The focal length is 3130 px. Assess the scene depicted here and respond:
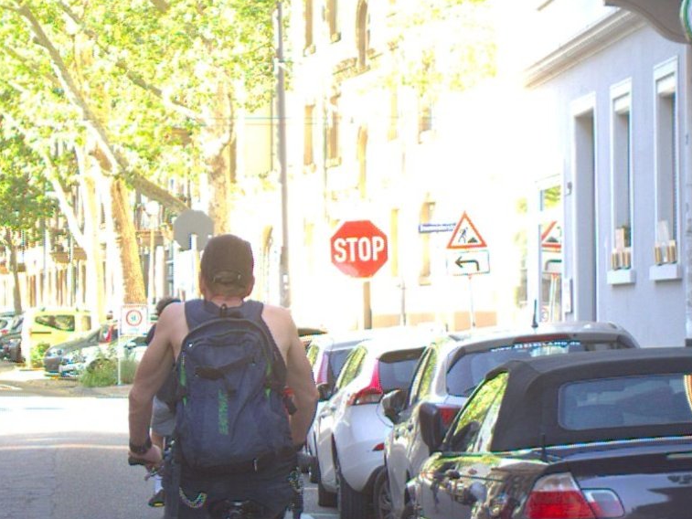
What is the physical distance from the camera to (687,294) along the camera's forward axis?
31439mm

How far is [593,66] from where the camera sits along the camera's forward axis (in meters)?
37.6

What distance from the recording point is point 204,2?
6747 cm

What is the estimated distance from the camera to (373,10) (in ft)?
258

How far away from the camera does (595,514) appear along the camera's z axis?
43.0 ft

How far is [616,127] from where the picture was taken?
3700cm

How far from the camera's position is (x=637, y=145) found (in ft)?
113
